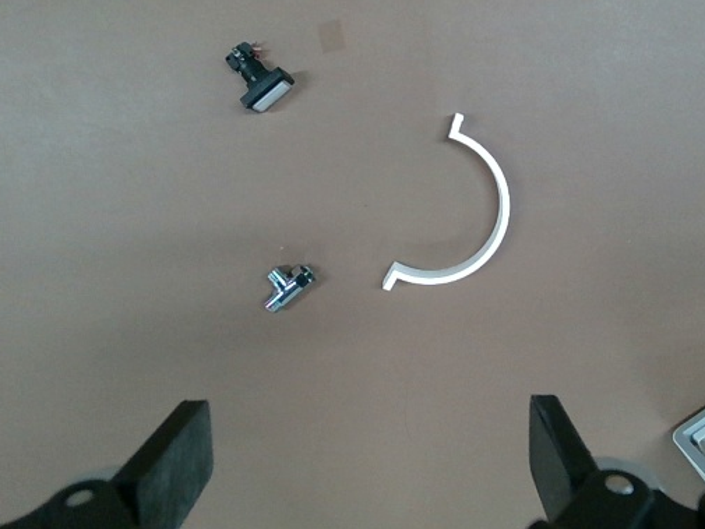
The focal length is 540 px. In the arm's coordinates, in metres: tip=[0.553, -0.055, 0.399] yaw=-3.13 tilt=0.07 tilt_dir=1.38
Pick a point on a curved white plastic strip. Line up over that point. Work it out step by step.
Curved white plastic strip: pixel (399, 272)
Spot straight below the gripper: (402, 204)
Gap right in the image ≈ -0.003 m
Gap up in the image ≈ -0.067 m
Image right, in the arm's axes = (cos(yaw), sin(yaw)) = (cos(-3.13), sin(-3.13)) = (-1.000, -0.012)
Image up, in the arm's axes = (-sin(yaw), cos(yaw)) = (0.012, -1.000)
Move = gap right × image right + gap up × image up = -0.003 × (-1.000, -0.012) + (-0.067) × (0.012, -1.000) = (0.002, 0.067) m
Target = tip + move = (0.553, -0.055) + (0.002, 0.067) = (0.555, 0.012) m
Distance to move = √(0.002² + 0.067²) = 0.067 m
Lined up to begin with (within 0.02 m)? 0.067 ≥ 0.02, so no
